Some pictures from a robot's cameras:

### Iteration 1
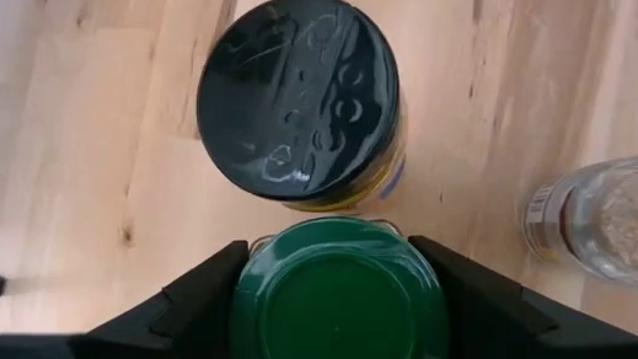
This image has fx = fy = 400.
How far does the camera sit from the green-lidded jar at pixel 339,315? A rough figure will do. Approximately 3 in.
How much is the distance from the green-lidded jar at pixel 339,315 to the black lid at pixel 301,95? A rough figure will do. Approximately 2 in.
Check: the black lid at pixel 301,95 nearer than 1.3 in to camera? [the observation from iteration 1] Nope.

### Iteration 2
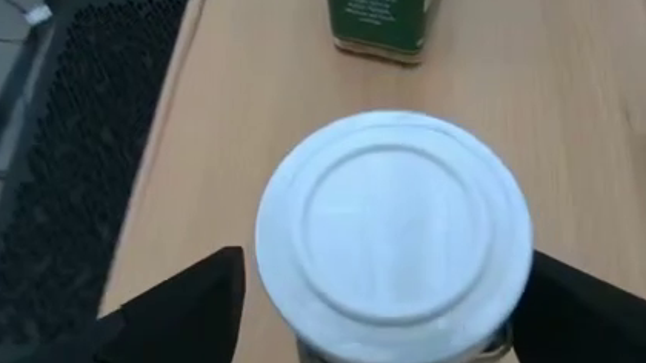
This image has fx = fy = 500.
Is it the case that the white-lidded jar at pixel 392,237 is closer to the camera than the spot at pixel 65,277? Yep.
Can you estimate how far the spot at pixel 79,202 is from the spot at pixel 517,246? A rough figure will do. Approximately 24 in.
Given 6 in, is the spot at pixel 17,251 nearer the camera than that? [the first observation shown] Nope.
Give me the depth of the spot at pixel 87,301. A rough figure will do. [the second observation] Approximately 21 in.
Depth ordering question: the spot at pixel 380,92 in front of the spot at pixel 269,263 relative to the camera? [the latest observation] Nope.
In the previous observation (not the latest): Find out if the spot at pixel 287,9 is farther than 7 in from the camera Nope.
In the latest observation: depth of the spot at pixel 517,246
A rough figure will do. Approximately 3 in.
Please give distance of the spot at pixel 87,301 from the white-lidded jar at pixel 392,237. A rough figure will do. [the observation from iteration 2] Approximately 21 in.
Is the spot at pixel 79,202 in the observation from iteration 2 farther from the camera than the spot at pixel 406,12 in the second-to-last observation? Yep.
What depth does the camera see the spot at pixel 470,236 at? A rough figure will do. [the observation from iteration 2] Approximately 3 in.
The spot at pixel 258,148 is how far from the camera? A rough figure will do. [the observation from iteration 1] Approximately 3 in.
